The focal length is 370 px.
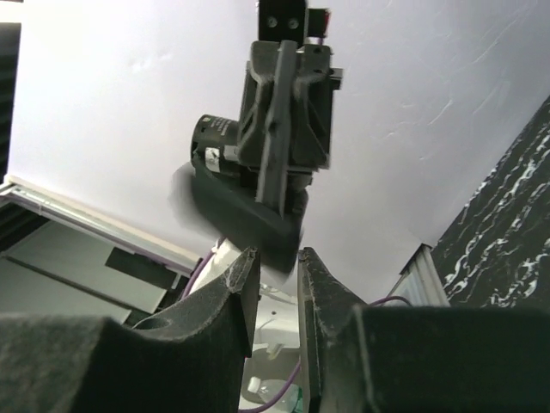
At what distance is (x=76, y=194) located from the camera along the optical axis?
897 millimetres

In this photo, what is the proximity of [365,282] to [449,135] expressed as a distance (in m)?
0.39

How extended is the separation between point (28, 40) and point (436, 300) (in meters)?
0.94

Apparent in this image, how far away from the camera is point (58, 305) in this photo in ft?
9.94

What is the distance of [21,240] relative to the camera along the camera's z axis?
339.5cm

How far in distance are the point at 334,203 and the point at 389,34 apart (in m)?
0.35

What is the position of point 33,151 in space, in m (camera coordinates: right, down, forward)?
(-0.540, -0.123, 0.864)

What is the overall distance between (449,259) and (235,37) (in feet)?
1.93

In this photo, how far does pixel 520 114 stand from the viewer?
0.67 metres

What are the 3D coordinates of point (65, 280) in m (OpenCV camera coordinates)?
(-1.751, 0.624, 3.206)

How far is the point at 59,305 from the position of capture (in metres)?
3.02

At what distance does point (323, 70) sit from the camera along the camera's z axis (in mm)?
274

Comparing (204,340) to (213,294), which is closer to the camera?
(204,340)

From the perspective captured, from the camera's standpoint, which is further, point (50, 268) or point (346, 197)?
point (50, 268)

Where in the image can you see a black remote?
(245,211)

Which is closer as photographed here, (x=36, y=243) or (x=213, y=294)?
(x=213, y=294)

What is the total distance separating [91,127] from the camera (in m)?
0.82

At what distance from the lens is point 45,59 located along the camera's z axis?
768 millimetres
